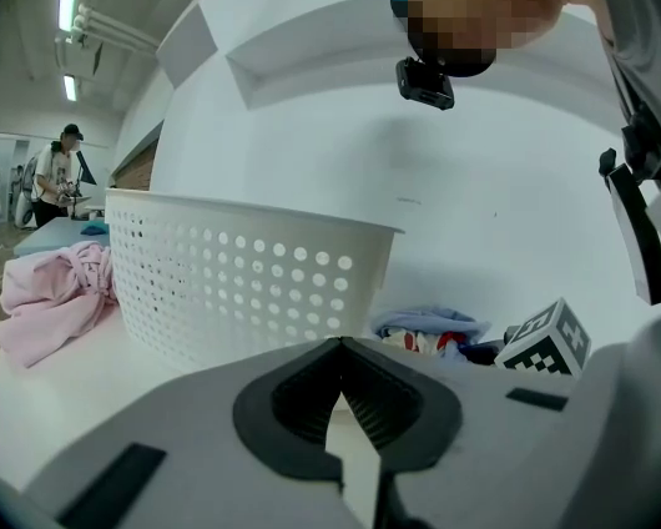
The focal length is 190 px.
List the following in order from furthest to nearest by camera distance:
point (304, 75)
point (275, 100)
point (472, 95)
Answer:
point (275, 100) → point (304, 75) → point (472, 95)

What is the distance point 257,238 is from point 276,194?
41.5 centimetres

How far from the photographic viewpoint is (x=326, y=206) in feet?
1.419

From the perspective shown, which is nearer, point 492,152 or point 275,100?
point 492,152

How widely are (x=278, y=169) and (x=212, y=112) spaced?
0.303 metres

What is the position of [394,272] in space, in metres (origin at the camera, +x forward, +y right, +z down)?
(0.381, 0.134, 0.018)

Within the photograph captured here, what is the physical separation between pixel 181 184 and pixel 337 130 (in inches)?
18.20

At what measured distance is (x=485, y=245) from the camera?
29.5 centimetres

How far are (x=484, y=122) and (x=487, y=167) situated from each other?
102 mm

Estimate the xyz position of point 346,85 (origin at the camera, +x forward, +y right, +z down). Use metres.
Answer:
(0.363, 0.038, -0.461)

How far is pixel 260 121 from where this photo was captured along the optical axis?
50.2 cm

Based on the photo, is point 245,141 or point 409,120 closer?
point 409,120

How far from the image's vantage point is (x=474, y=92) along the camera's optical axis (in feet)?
0.795

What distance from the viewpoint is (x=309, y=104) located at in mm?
416

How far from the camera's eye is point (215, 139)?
0.468 metres

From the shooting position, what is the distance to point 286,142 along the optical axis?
464 mm

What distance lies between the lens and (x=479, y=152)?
0.891 ft

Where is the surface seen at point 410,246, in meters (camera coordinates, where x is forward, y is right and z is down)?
(0.360, 0.163, -0.035)

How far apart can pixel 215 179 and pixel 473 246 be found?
0.726 meters

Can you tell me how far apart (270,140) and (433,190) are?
1.587 feet

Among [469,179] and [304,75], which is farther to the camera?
[304,75]

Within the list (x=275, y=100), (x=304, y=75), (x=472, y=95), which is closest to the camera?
(x=472, y=95)

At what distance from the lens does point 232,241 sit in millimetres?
138
